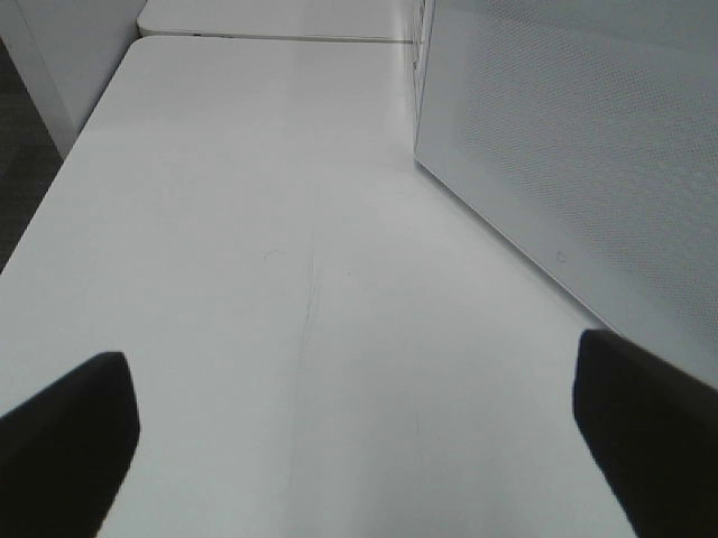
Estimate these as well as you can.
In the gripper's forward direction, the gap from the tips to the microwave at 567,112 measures twenty-seven centimetres.
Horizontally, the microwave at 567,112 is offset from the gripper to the right.
